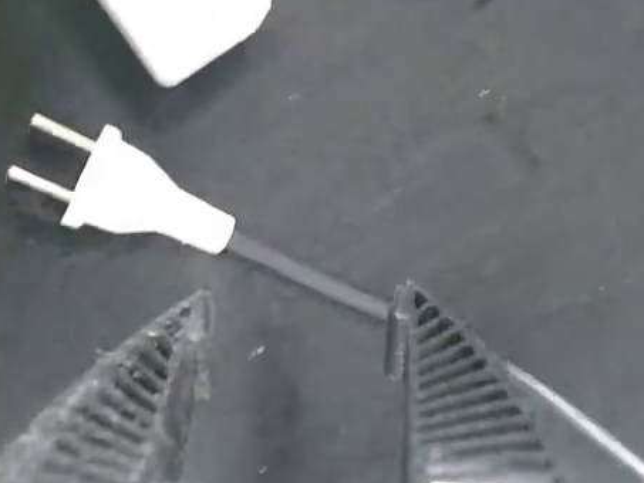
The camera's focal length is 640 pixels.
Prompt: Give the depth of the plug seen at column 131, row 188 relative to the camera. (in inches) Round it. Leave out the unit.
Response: 6

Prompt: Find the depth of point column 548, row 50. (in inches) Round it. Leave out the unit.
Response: 7

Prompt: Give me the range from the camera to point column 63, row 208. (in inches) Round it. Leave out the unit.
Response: 6

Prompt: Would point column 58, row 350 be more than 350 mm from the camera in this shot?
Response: No.

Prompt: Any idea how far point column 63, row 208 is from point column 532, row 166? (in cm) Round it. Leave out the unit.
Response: 13

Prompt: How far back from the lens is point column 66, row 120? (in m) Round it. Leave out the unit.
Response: 0.15

